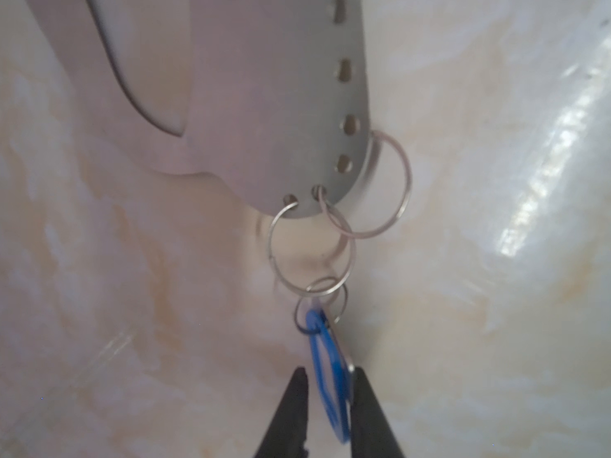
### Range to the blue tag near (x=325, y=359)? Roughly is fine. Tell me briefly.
Close to 10 centimeters.

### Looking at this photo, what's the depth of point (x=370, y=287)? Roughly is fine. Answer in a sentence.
I'd estimate 9 centimeters.

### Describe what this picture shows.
A flat grey piece with a row of holes has thin metal rings attached to it, with a blue-edged item hanging from them near two dark gripper fingers, above a pale marbled surface.

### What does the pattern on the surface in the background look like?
It has a pale, marble-like pattern with cream and light orange-brown patches.

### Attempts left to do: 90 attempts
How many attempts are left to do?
There are 90 attempts left to do.

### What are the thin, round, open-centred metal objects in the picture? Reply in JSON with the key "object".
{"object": "metal rings"}

